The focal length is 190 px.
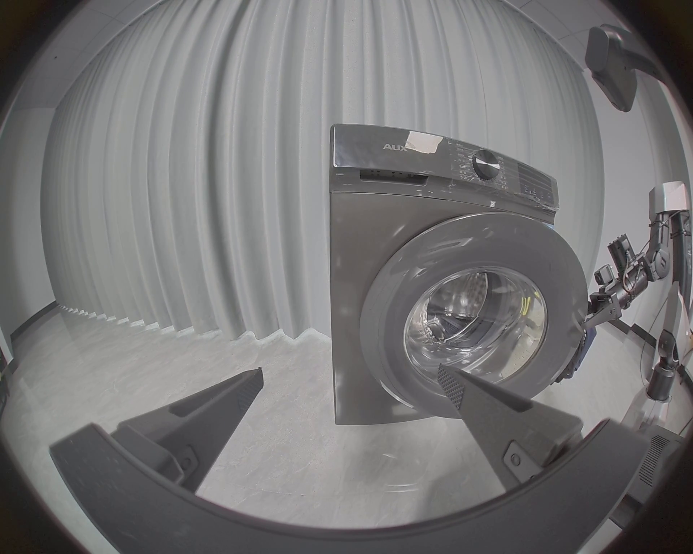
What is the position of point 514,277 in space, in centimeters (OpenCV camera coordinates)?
(38.4, 0.2, 33.9)

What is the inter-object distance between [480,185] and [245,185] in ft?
2.878

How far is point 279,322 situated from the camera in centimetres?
100.5

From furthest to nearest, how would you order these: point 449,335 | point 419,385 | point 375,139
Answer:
point 449,335 → point 419,385 → point 375,139

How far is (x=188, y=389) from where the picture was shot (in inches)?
23.32

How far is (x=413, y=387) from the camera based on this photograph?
415 mm

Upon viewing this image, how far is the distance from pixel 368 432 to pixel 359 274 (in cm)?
56.3

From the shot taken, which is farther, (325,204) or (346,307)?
(325,204)

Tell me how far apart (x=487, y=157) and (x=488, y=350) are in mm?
462

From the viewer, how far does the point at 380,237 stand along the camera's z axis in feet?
1.078

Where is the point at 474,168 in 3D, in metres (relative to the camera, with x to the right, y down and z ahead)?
(0.241, -0.203, 0.278)

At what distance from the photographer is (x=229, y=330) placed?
919mm

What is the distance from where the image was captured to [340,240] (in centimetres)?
33.1

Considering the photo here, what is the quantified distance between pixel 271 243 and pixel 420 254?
0.727 m

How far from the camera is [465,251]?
1.049 feet

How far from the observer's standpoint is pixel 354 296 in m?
0.367

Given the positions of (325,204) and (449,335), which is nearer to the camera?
(449,335)

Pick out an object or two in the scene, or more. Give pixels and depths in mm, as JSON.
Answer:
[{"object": "machine", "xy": [404, 288], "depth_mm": 337}]
